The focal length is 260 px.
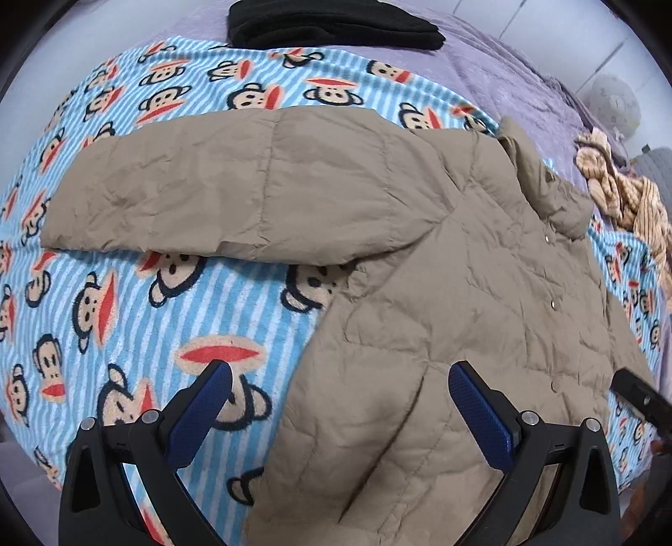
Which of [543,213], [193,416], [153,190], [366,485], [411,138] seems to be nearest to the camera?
[193,416]

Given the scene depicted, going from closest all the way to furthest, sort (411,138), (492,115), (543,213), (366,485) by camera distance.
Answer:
(366,485), (411,138), (543,213), (492,115)

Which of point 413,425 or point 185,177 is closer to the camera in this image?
point 413,425

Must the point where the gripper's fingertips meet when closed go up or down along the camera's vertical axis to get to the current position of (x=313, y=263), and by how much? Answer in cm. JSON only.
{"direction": "up", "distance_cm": 5.2}

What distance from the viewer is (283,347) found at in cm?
18.4

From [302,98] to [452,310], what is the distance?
0.285 metres

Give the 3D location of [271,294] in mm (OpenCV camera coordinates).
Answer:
(-51, 5, 192)

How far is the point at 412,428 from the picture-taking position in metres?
0.157

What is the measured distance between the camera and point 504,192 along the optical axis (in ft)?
0.821

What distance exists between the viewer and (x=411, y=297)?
189 mm

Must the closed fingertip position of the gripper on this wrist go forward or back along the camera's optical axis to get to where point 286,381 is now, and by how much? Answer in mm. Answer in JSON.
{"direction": "forward", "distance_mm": 48}

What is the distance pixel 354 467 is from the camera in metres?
0.145

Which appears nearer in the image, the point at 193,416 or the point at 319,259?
the point at 193,416

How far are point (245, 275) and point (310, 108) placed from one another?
0.172 m

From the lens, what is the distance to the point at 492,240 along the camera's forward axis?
24.1cm

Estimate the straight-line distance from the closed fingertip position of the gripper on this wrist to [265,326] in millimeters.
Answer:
76

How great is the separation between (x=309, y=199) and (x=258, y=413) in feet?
0.535

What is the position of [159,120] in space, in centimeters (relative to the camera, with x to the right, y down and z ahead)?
(-21.6, -20.1, 20.7)

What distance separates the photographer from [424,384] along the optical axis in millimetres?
170

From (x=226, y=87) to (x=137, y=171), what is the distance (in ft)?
0.538

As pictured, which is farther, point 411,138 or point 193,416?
point 411,138

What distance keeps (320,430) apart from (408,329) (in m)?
0.093

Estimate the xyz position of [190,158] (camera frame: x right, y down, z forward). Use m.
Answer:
(-0.131, -0.114, 0.182)

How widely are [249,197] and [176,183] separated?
0.073 meters

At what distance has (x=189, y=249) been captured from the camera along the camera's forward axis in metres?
0.172

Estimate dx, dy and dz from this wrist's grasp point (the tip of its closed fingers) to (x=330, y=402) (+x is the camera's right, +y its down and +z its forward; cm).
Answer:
(-0.5, 3.7, 2.0)

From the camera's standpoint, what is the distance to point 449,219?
0.694ft
